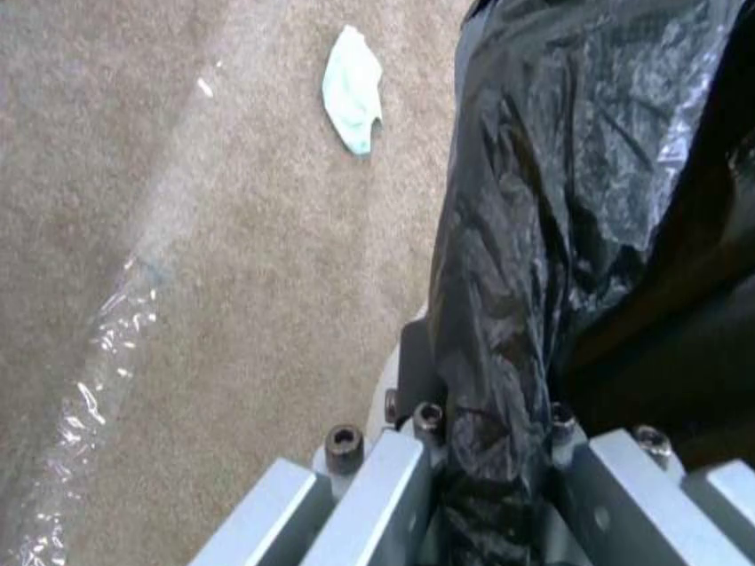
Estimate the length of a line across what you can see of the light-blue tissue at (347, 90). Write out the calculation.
True span ≈ 7.2 cm
Edge pixels: (321, 90), (378, 90)
Span in the image = 378 - 321 = 57 px
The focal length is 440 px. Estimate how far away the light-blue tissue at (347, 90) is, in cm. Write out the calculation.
Distance from the camera = focal length · true span / span in the image = 440 · 7.2 / 57 = 55.6 cm
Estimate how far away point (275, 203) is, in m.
0.445
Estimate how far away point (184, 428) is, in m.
0.348
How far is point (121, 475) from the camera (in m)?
0.319
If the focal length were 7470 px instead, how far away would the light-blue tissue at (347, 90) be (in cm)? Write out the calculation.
Distance from the camera = focal length · true span / span in the image = 7470 · 7.2 / 57 = 943.6 cm
